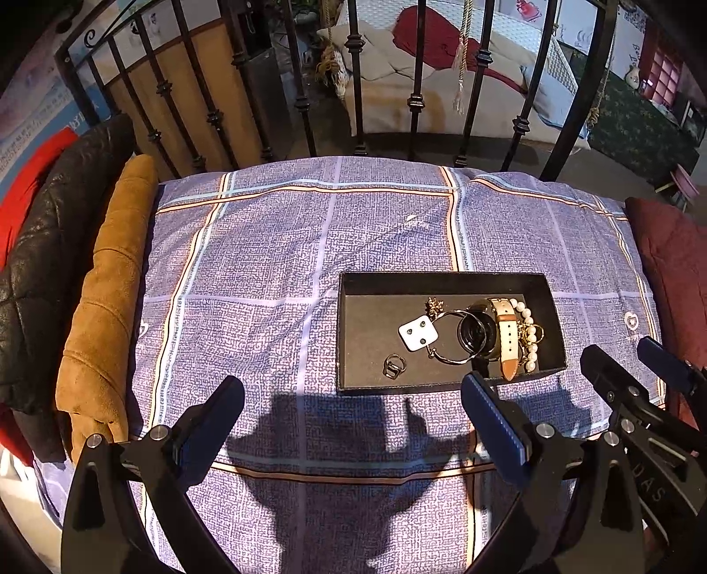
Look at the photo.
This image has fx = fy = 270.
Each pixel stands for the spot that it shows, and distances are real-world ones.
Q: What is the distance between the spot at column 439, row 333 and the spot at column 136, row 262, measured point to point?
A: About 35.7 centimetres
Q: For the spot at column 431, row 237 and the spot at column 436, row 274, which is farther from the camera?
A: The spot at column 431, row 237
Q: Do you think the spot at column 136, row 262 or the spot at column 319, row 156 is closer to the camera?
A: The spot at column 136, row 262
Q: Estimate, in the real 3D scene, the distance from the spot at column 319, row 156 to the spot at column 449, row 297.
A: About 113.4 centimetres
